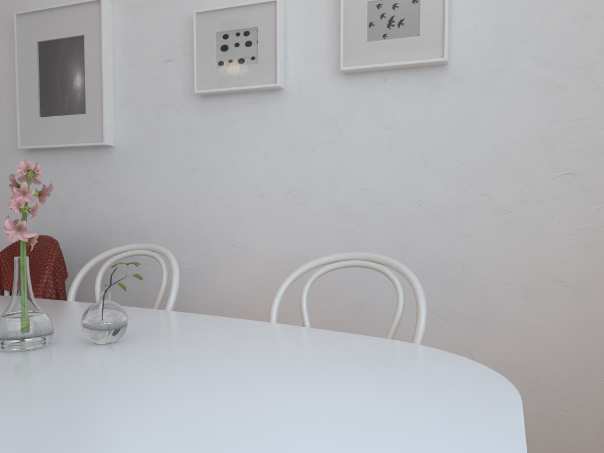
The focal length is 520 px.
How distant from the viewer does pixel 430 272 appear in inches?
61.2

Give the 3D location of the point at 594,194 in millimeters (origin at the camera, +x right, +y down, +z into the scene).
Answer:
(776, -108, 1389)

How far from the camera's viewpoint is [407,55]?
150cm

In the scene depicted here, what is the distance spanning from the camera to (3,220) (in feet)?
7.11

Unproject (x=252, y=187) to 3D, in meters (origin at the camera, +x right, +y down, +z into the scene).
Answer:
(-0.17, -0.16, 1.75)

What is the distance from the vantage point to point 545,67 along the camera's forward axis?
1414mm

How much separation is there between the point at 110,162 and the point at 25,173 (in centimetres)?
103

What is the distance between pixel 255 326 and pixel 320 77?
0.87 meters

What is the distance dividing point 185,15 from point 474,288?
1.32 meters

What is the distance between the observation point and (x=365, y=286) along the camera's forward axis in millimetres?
1627

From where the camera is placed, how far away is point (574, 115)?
4.58ft

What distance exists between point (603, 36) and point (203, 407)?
136cm

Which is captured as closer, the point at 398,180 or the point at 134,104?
the point at 398,180

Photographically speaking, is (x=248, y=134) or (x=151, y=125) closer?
(x=248, y=134)

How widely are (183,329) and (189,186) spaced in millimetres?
832

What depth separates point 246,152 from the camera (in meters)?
1.75

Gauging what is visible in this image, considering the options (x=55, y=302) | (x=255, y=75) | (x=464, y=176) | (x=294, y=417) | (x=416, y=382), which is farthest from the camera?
(x=255, y=75)

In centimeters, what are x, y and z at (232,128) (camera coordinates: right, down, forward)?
(-24, -36, 176)

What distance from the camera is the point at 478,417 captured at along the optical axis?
65cm

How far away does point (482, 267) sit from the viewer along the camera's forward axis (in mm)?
1500

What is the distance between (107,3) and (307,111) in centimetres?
87

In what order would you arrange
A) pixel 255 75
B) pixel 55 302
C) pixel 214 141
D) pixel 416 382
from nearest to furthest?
pixel 416 382 → pixel 55 302 → pixel 255 75 → pixel 214 141

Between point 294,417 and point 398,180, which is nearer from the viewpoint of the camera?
point 294,417
